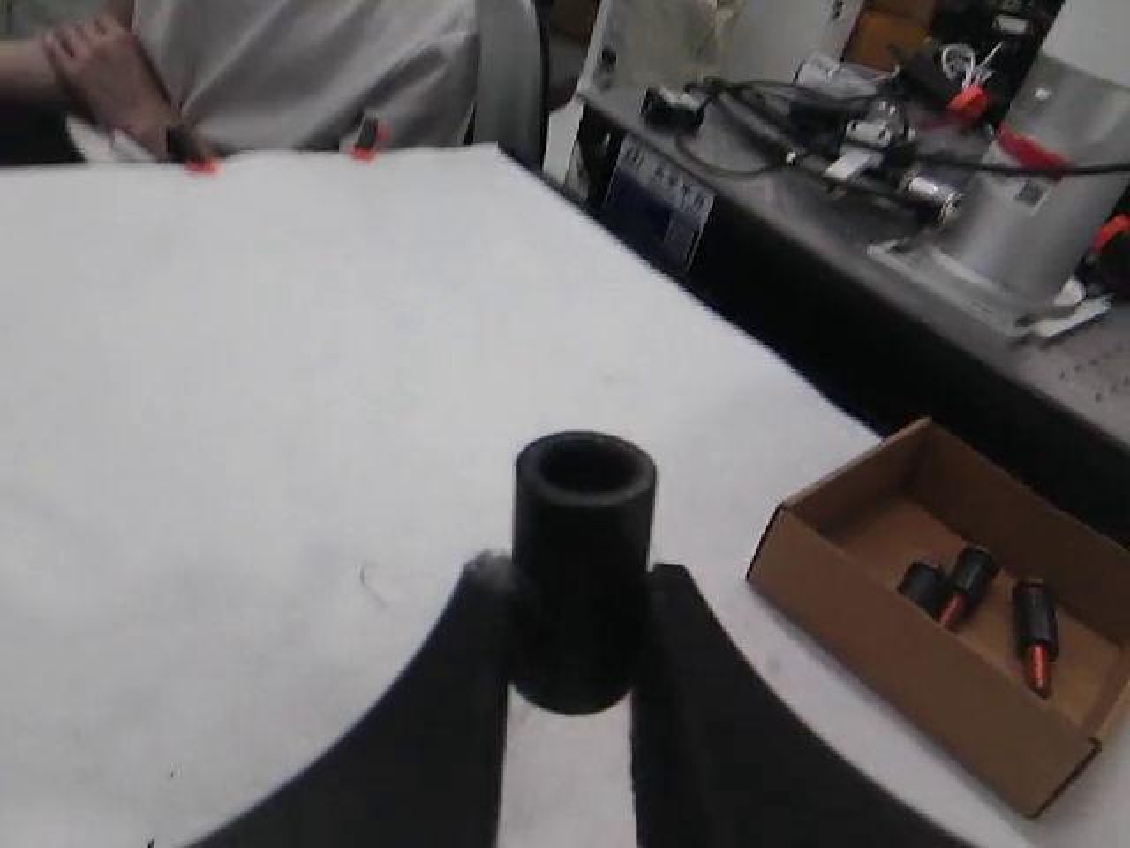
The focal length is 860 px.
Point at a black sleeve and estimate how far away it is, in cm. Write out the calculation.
Pixel: (581, 567)
Edge pixels: (573, 715), (588, 431)
Size in the image = sqrt((588 - 573)^2 + (715 - 431)^2) = 284 px
Physical size ≈ 3.7 cm
Distance from the camera = focal length * physical size / size in the image = 860 * 3.7 / 284 = 11.2 cm
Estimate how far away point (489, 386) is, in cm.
48.5
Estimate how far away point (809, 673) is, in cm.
37.3
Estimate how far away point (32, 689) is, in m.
0.29
